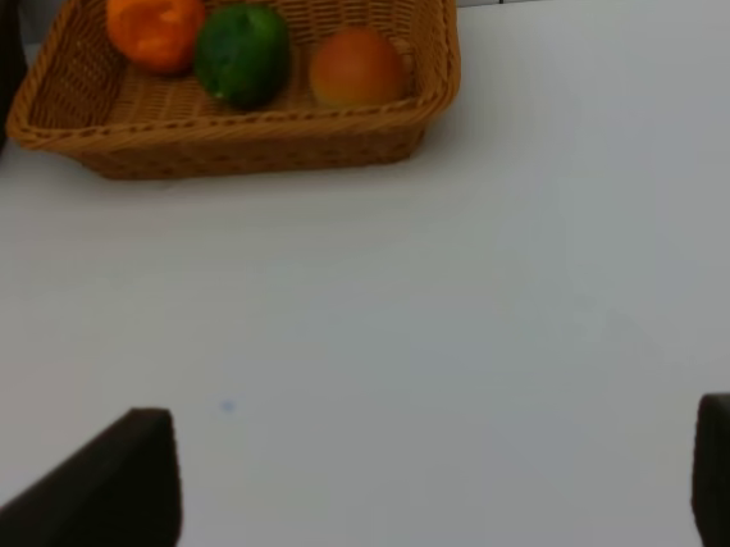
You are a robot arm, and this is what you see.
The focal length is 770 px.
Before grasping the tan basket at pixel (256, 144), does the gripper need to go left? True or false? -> true
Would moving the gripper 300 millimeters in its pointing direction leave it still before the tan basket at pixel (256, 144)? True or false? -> true
